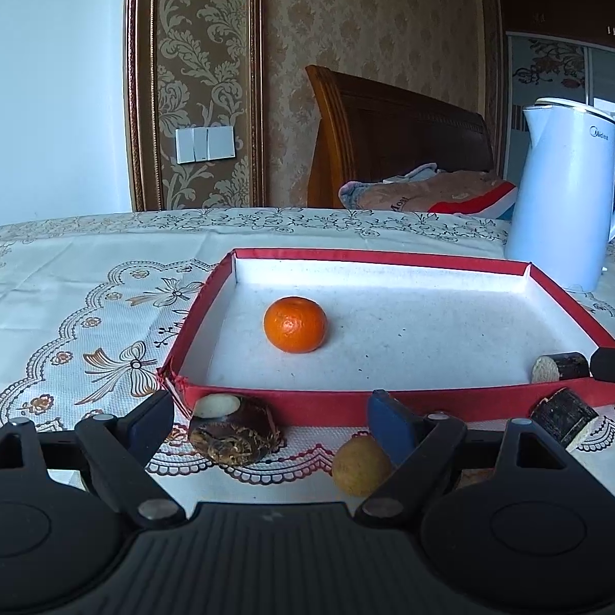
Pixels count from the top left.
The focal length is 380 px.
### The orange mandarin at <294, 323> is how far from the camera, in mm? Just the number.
253

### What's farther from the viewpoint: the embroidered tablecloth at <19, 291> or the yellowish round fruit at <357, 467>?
embroidered tablecloth

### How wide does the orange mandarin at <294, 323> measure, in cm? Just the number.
4.4

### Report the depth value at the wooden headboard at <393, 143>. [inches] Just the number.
53.9

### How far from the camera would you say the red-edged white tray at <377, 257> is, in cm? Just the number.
35.1

